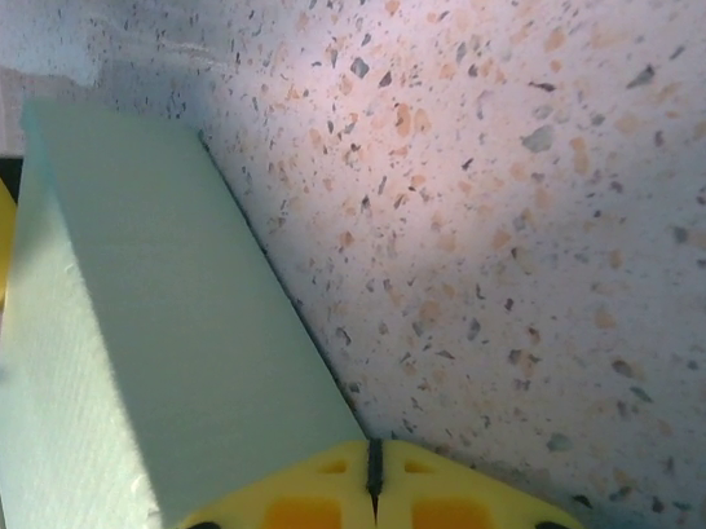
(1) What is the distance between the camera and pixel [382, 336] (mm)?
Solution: About 95 millimeters.
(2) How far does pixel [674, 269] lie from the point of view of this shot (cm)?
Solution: 5.9 centimeters.
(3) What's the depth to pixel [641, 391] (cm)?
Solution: Roughly 6.2 centimeters from the viewpoint.
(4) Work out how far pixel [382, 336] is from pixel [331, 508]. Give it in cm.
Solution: About 3.5 centimeters, straight-line.
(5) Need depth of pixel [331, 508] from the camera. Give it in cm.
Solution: Around 6.8 centimeters.
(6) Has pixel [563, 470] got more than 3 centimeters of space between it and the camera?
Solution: Yes.
